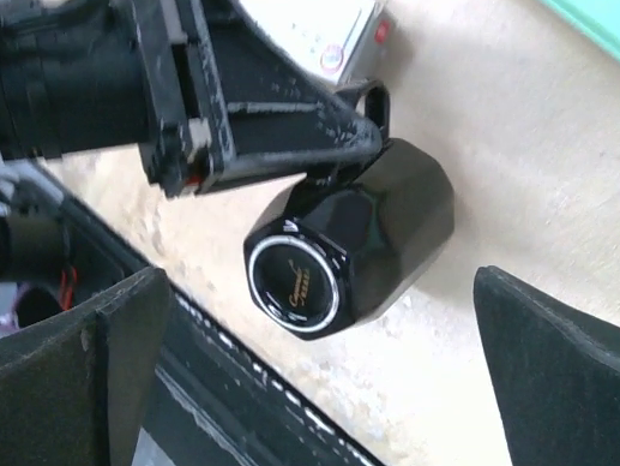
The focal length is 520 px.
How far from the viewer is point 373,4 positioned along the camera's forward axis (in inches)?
12.32

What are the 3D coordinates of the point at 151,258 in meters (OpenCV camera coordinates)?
(-0.135, 0.022, 0.450)

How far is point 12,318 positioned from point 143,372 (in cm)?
49.5

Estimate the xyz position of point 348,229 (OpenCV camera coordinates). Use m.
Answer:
(0.016, -0.001, 0.220)

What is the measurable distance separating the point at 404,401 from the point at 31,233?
34.7 cm

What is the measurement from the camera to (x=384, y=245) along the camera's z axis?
8.94 inches

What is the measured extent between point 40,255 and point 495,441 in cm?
39.5

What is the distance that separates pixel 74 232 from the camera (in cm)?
49.3

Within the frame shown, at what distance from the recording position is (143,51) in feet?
0.59

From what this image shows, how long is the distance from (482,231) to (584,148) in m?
0.07

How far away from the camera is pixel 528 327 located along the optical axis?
0.357 ft

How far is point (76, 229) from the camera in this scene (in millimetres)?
493

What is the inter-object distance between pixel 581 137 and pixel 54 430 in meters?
0.28

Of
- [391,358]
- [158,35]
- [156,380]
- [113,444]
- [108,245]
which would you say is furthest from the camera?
[108,245]

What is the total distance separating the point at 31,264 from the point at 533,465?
1.496 feet

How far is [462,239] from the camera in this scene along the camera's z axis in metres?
0.31

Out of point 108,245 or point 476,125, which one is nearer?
point 476,125

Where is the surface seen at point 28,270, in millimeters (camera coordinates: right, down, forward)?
(-245, 33, 460)

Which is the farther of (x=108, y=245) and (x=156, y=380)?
(x=108, y=245)

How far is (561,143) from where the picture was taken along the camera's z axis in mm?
283

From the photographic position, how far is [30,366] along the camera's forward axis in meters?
0.08

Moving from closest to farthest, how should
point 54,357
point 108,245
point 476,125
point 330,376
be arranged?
point 54,357
point 476,125
point 330,376
point 108,245

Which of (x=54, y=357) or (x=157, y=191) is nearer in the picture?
(x=54, y=357)
